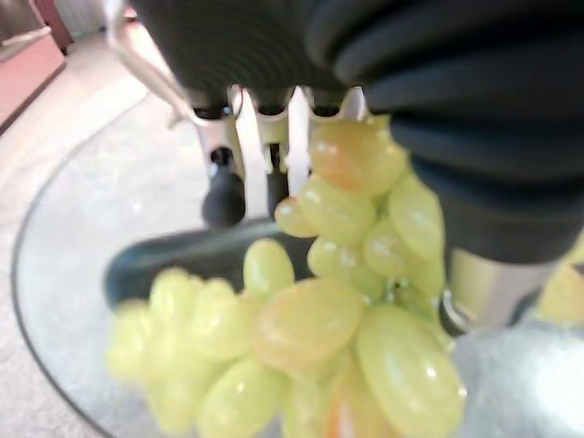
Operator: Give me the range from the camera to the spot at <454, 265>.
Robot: About 0.07 m.
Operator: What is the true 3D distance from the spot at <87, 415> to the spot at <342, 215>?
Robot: About 0.16 m.
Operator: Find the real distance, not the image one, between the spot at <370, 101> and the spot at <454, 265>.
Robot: About 0.04 m.
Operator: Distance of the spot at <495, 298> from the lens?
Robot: About 0.06 m.
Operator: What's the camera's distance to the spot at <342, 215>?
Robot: About 0.10 m.
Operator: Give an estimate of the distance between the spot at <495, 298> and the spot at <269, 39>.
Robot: About 0.08 m.
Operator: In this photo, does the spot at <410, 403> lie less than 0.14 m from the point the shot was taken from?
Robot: Yes.
